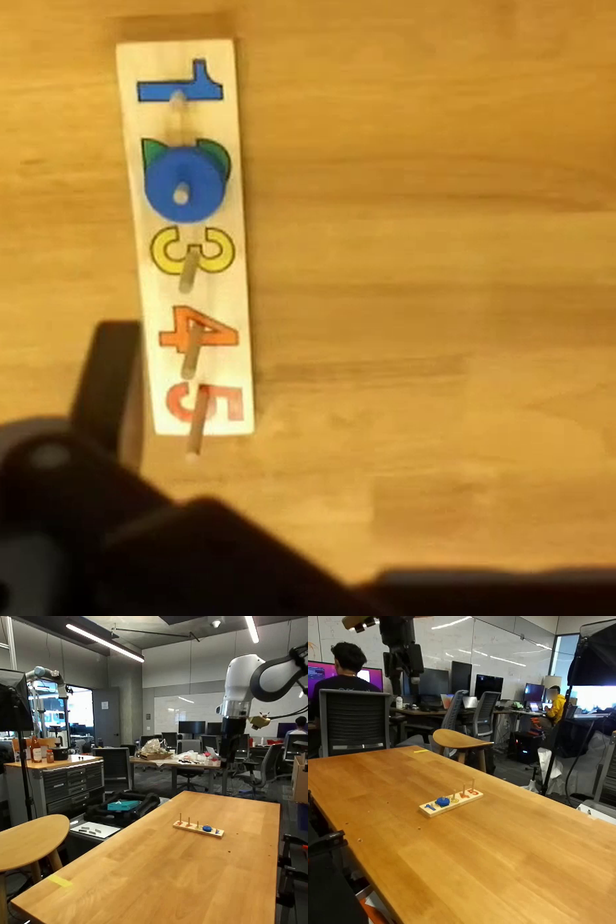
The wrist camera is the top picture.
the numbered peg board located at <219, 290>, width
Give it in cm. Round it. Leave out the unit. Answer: 6
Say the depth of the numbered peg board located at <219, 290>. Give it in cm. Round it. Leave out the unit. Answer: 50
